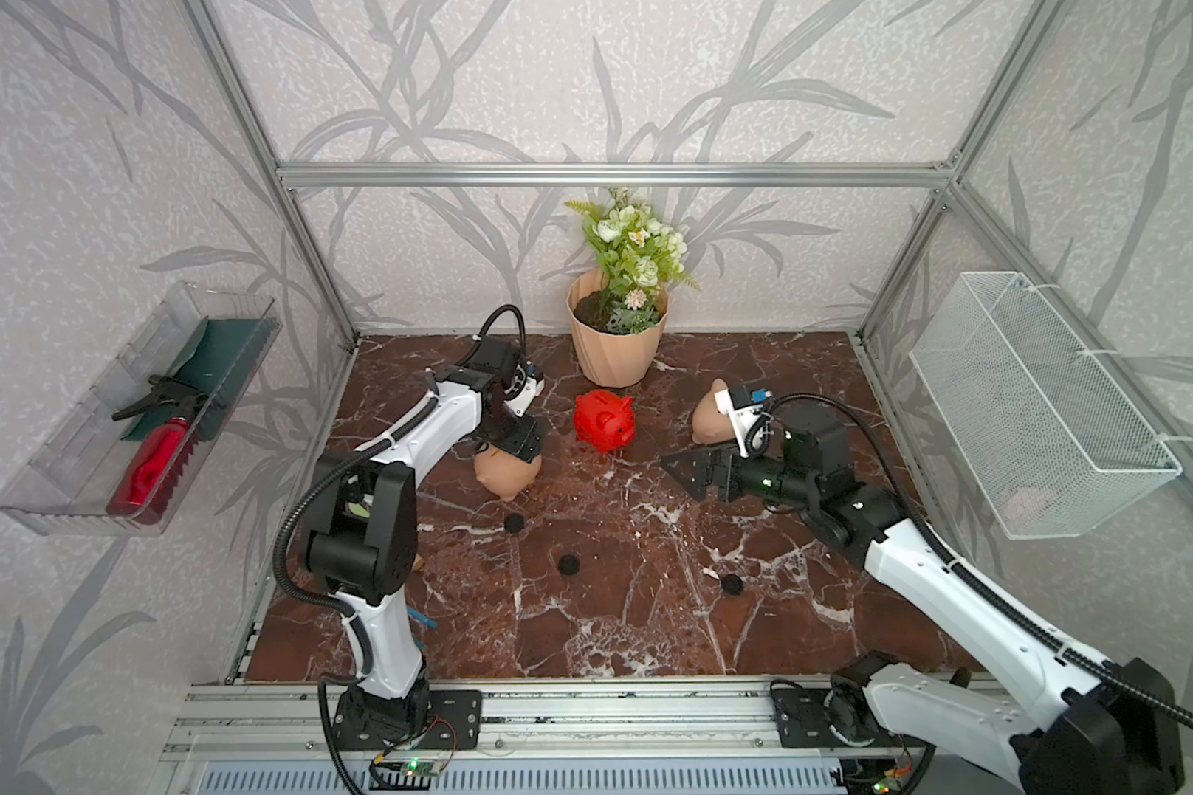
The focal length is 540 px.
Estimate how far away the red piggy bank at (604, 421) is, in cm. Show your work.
Endpoints: (573, 421), (635, 421)
True size ~ 11.1 cm
Size in the image = 635 - 573 = 62 px
Distance = focal length * true size / size in the image = 540 * 11.1 / 62 = 96.7 cm
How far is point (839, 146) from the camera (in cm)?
95.1
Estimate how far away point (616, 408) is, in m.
0.975
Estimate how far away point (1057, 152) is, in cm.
78.3
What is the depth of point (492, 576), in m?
0.884
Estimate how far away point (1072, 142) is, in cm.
75.9
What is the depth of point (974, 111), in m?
0.893
